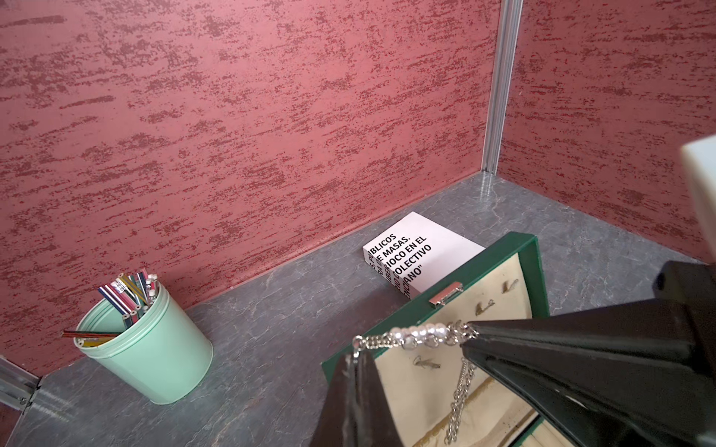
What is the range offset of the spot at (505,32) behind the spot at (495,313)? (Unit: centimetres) 35.3 centimeters
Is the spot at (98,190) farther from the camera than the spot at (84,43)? Yes
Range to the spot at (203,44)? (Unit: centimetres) 38.4 centimeters
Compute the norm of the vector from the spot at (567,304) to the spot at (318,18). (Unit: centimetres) 61.6 centimeters
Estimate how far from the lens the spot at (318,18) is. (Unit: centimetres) 43.7 centimeters
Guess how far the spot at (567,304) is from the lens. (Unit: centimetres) 41.0 centimeters
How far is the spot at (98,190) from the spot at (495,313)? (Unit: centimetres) 59.8 centimeters
